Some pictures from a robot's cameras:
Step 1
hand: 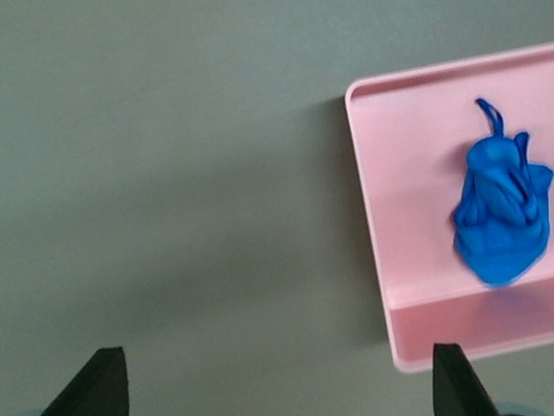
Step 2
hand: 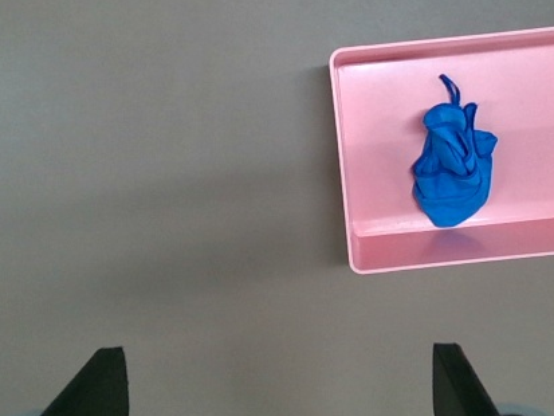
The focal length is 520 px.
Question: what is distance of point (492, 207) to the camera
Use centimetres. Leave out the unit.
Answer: 61.8

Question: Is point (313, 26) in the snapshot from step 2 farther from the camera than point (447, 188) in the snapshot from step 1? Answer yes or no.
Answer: Yes.

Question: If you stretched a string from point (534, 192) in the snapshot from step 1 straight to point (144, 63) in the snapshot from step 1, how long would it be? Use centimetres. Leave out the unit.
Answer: 36.2

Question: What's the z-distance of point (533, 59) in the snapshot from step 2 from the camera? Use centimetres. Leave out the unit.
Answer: 57.4

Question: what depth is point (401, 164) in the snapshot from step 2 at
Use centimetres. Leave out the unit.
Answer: 61.7

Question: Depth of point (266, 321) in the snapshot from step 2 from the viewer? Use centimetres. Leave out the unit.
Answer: 68.2

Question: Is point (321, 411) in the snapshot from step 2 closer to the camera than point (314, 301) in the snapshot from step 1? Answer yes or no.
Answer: No.

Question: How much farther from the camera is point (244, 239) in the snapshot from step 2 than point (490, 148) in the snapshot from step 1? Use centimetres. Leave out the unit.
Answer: 23.4

